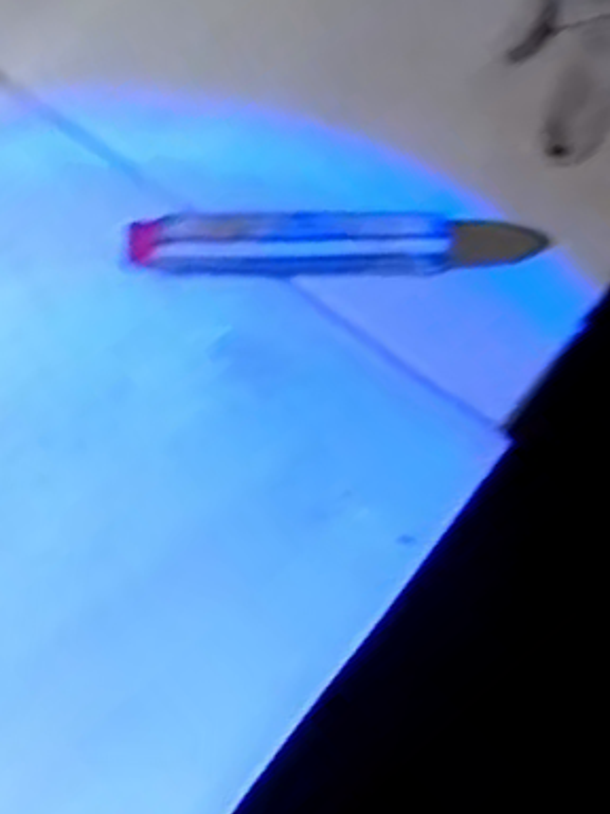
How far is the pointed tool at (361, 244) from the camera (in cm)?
55.6
